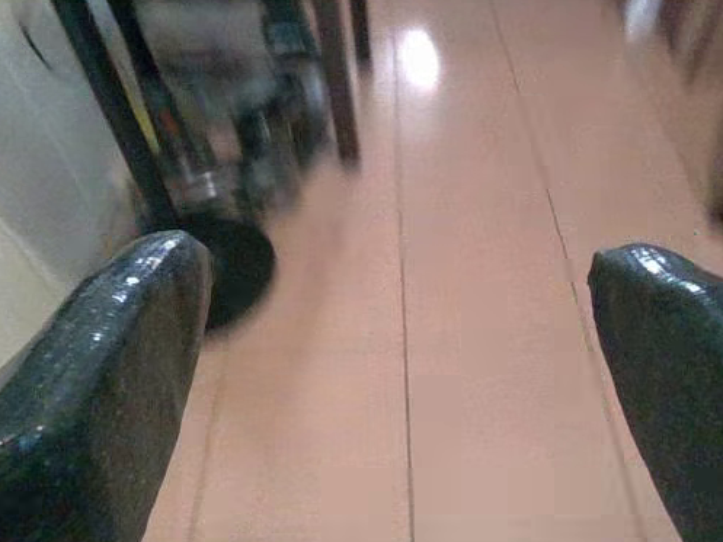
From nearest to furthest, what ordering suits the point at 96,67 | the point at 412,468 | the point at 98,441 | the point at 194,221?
the point at 98,441
the point at 96,67
the point at 412,468
the point at 194,221

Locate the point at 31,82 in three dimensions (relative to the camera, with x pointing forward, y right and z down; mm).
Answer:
(886, -496, -285)

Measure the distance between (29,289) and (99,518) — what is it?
94.8cm

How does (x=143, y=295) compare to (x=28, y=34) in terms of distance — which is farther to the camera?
(x=28, y=34)

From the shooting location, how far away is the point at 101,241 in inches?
42.62

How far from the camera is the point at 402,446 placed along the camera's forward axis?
2.782 feet

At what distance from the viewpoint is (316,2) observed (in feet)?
2.969

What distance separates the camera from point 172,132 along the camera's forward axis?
3.506 ft

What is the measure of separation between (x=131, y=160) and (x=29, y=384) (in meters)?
0.830

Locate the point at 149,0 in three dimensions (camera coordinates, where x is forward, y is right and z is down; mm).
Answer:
(910, -330, -421)

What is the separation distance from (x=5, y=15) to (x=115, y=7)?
147 millimetres

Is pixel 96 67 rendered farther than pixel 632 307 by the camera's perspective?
Yes

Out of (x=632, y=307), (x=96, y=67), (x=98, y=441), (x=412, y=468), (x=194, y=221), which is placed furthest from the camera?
(x=194, y=221)

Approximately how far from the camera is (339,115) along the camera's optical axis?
3.549 ft

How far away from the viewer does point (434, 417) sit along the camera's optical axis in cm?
86.6

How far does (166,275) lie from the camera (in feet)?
0.270

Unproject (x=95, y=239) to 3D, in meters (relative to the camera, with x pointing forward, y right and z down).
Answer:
(1.066, -0.476, -0.058)

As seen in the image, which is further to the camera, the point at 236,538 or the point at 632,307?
the point at 236,538

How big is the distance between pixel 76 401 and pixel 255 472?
32.81 inches

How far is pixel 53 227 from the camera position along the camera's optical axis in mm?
941

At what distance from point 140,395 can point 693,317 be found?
69 millimetres

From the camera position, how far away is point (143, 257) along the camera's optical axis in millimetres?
83
